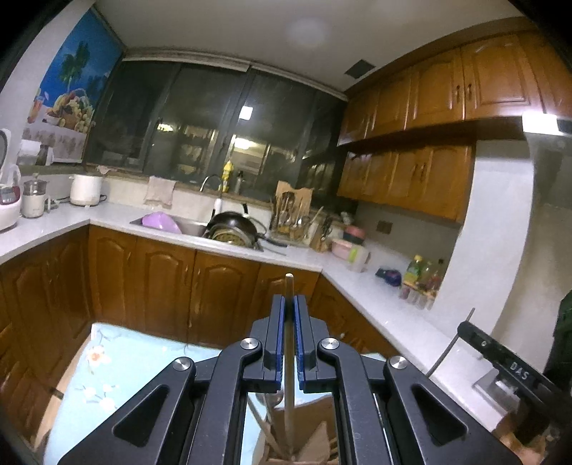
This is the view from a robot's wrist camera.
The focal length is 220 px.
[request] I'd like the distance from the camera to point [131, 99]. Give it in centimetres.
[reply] 128.9 centimetres
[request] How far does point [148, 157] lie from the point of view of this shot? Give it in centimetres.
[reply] 145.6 centimetres
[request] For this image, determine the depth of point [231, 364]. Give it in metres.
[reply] 0.068 metres
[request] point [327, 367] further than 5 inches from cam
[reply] No
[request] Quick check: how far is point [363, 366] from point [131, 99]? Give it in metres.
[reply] 2.207 metres
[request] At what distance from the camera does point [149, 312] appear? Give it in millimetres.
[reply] 1022 millimetres
